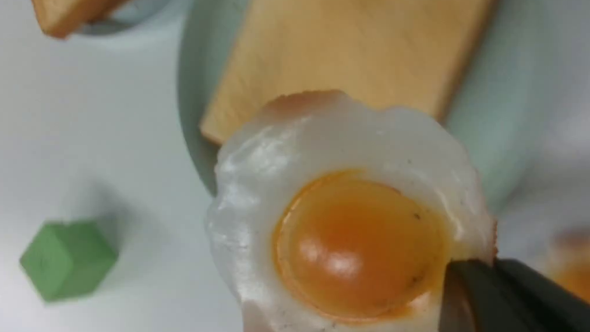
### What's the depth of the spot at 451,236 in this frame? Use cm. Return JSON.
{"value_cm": 11.0}

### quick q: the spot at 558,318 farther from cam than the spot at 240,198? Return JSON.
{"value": false}

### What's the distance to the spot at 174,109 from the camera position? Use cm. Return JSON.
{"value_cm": 31.8}

